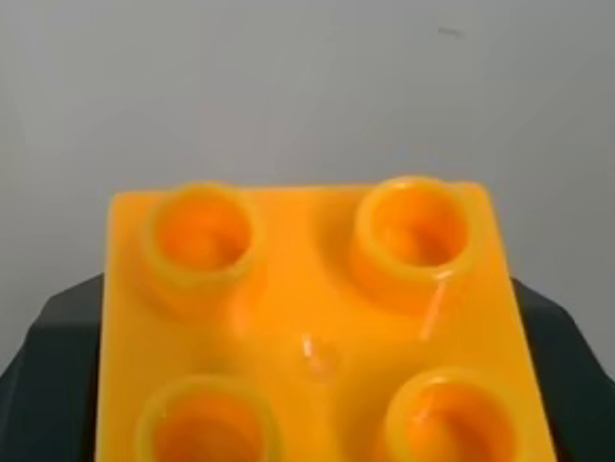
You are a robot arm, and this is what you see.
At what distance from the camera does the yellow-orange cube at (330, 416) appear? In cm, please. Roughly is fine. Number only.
6

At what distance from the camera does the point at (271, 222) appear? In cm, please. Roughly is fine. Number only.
7

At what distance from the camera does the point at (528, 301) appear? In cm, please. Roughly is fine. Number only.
9

